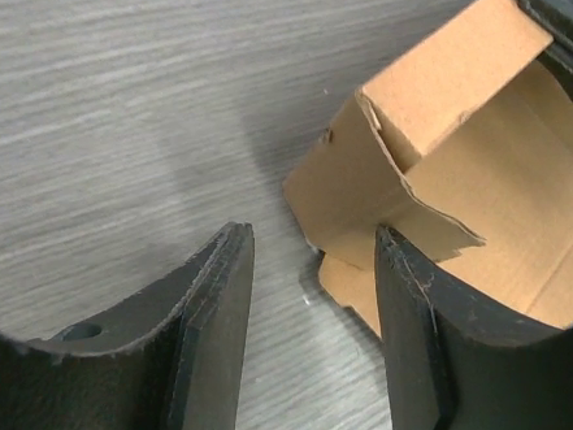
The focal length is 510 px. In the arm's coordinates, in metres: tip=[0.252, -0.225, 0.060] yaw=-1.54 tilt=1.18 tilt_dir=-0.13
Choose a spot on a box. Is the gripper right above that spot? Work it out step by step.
Box: at (463, 148)
Going straight down, the gripper lands at: (270, 258)
Gap right in the image: about 0.087 m
Gap up in the image: about 0.051 m
Image right, in the arm's axes = (cos(yaw), sin(yaw)) = (cos(-1.54), sin(-1.54)) = (0.031, -1.000)
Image up, in the arm's axes = (-sin(yaw), cos(yaw)) = (1.000, 0.031)
Move = gap right * image right + gap up * image up = 0.087 * (0.031, -1.000) + 0.051 * (1.000, 0.031) = (0.054, -0.085) m
New position = tip + move = (0.252, -0.225) + (0.054, -0.085) = (0.306, -0.310) m
Distance to move = sqrt(0.054^2 + (-0.085)^2) = 0.101 m
Lined up (within 0.02 m)? 0.101 >= 0.02, so no
